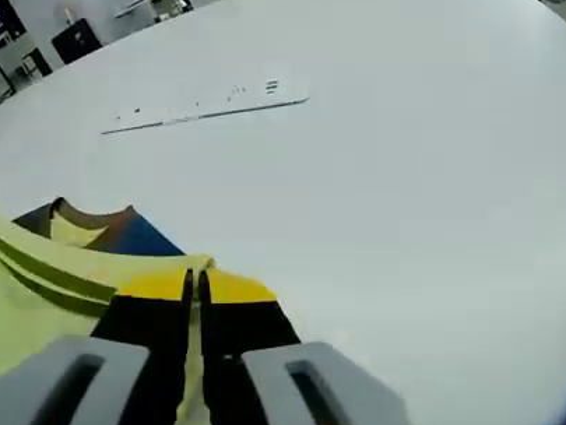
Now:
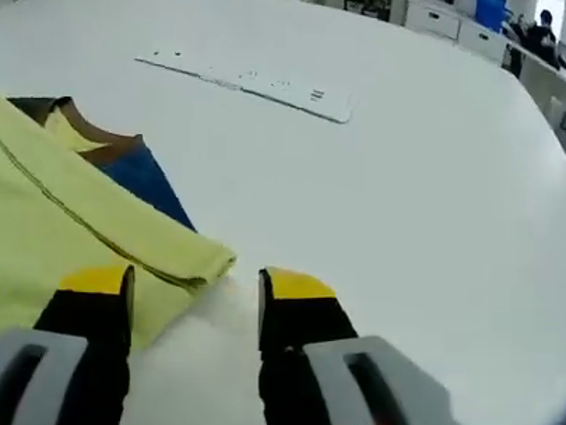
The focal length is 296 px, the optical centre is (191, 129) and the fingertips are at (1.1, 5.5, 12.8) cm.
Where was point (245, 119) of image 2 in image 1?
[215, 143]
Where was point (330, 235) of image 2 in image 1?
[335, 214]
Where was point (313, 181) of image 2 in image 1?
[299, 171]
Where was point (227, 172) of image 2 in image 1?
[218, 203]
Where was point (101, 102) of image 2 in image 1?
[89, 189]
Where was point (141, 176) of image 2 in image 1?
[147, 243]
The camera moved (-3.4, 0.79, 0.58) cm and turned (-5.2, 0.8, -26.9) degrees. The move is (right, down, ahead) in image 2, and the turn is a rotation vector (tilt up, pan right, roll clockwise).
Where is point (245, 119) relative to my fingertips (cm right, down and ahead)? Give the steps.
Same point in image 1: (215, 143)
Lens distortion: small
With the camera's turn undone = (215, 143) rotated by (5.2, -0.8, 26.9) degrees = (208, 125)
Parallax in x = 208 - 245 = -37 px
Pixels from centre = 208 - 191 = 17 px
Depth = (focal length * move right - pixels from centre * move ahead) / parallax = (296 * (-3.4) - 17 * 0.58) / (-37) = (-1006.4 - 9.86) / (-37) = -1016.26 / (-37) = 27.5 cm
Right of the camera = (x - centre x) * depth / focal length = (245 - 191) * 27.5 / 296 = 5.0 cm
Down from the camera = (y - centre y) * depth / focal length = (119 - 129) * 27.5 / 296 = -0.9 cm
Offset = (right, down, depth) - fingertips = (5.0, -0.9, 27.5) - (1.1, 5.5, 12.8) = (3.9, -6.4, 14.7) cm
Would closing now pinch that exact spot? no
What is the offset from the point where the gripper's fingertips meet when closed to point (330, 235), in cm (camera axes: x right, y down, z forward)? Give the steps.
Same point in image 1: (335, 214)
Lens distortion: too large to triangulate
Depth by eye ~ 16.1 cm
Right of the camera ~ 8.6 cm
Down from the camera ~ 6.6 cm
Offset = (right, down, depth) - fingertips = (8.6, 6.6, 16.1) - (1.1, 5.5, 12.8) = (7.5, 1.1, 3.3) cm
Would closing now pinch that exact spot? no
